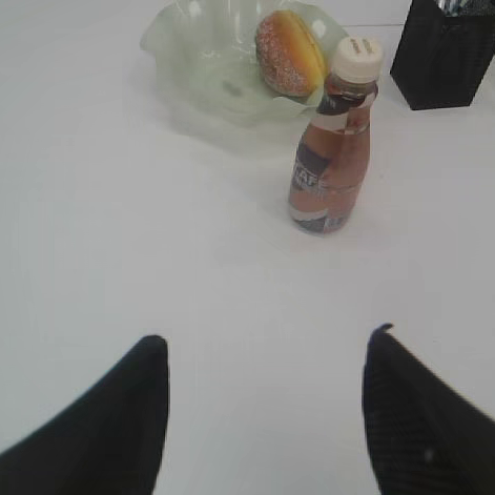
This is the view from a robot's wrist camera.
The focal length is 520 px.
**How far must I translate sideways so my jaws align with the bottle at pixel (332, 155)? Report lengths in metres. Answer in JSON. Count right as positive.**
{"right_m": 0.052}

